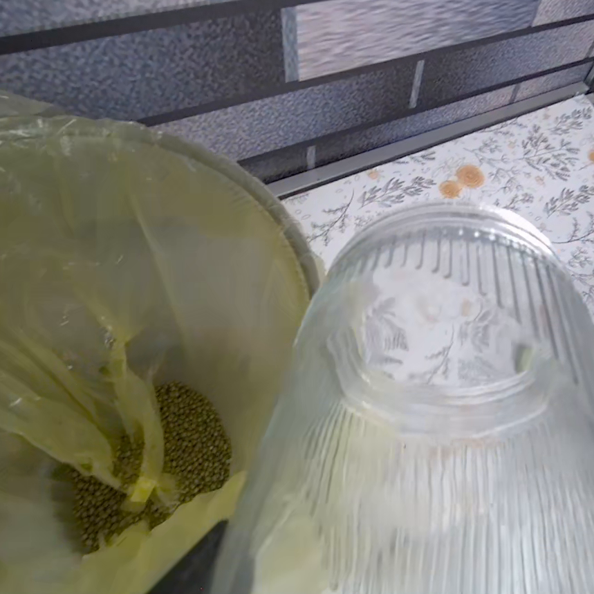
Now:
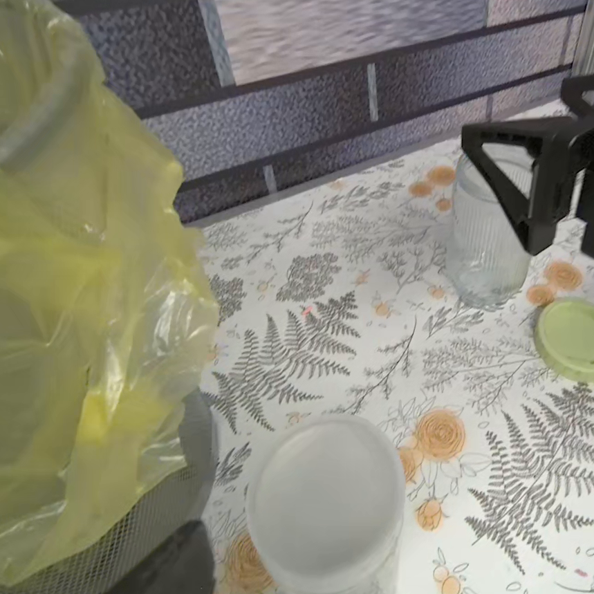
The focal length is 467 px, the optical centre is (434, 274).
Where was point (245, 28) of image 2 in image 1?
[318, 33]
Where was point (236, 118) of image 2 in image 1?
[292, 108]
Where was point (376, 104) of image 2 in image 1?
[417, 93]
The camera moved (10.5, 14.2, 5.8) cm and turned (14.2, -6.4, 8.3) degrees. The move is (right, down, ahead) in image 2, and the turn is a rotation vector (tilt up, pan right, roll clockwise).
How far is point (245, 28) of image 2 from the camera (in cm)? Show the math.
Same point in image 1: (318, 33)
Lens distortion: small, but non-square pixels can throw off triangulation
Depth ≈ 47.2 cm
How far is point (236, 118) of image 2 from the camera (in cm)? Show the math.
Same point in image 1: (292, 108)
Lens distortion: small, but non-square pixels can throw off triangulation
Depth ≈ 51.6 cm
